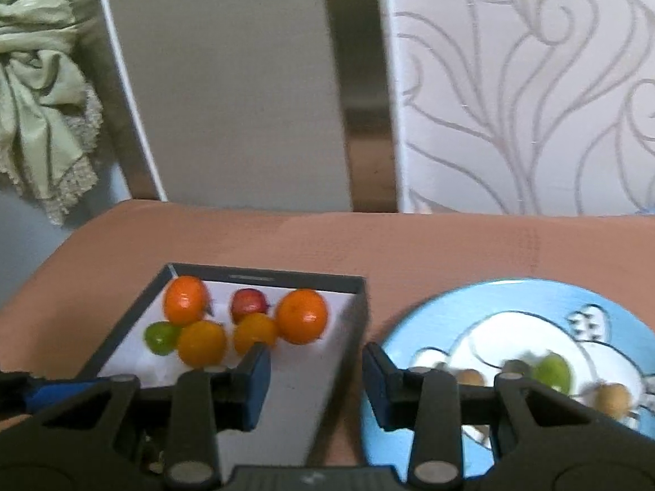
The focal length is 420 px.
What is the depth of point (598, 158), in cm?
42.6
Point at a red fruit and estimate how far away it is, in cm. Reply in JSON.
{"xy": [246, 301], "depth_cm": 31.0}
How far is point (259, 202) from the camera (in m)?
0.544
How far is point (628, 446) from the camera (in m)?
0.051
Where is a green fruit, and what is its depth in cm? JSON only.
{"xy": [553, 372], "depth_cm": 21.4}
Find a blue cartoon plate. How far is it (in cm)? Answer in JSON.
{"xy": [481, 326], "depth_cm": 27.5}
